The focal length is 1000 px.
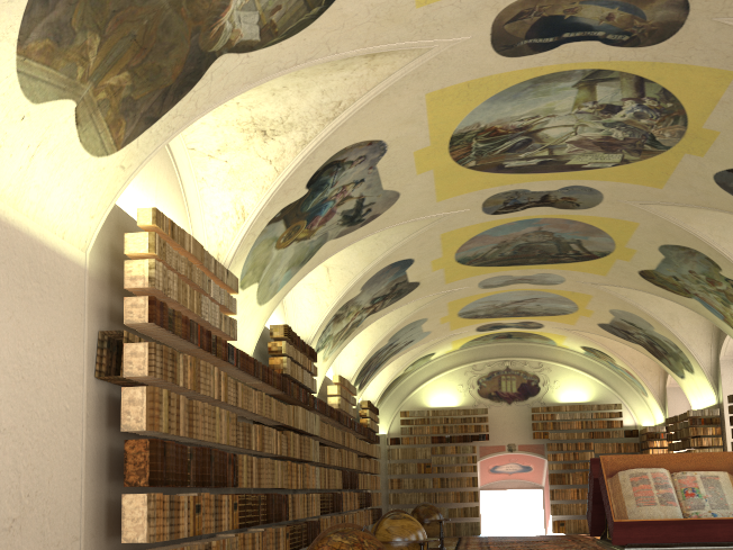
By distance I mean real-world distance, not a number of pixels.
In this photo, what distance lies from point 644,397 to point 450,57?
27.9 metres

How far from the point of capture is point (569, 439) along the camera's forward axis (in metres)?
37.7

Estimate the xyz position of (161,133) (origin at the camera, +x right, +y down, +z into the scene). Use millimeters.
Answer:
(-2165, -1490, 10569)

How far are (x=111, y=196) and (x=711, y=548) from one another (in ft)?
21.7

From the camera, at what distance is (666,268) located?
23851 millimetres

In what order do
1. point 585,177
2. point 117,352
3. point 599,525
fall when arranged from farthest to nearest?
1. point 585,177
2. point 117,352
3. point 599,525

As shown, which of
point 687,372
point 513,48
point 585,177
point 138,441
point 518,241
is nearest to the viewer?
point 138,441

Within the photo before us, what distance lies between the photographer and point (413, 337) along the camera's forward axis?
32711 millimetres

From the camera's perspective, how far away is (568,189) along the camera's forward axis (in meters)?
19.8

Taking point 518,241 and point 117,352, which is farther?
point 518,241

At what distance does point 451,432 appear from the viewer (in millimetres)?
38195

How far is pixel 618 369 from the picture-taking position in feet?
125

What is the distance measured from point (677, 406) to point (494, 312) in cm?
874

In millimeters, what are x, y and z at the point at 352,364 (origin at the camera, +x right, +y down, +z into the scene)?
(-424, 2709, 29874)

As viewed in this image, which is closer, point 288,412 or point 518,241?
point 288,412

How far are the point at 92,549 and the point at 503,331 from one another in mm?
28053

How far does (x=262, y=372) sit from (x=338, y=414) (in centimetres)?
963

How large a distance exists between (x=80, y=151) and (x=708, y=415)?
23516 mm

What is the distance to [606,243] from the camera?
23.4m

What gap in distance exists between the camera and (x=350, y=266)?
21512 millimetres

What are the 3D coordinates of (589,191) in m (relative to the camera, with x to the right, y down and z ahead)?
(4.40, -1.63, 19.83)

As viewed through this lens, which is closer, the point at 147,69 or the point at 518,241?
the point at 147,69

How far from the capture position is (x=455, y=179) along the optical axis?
1828 centimetres
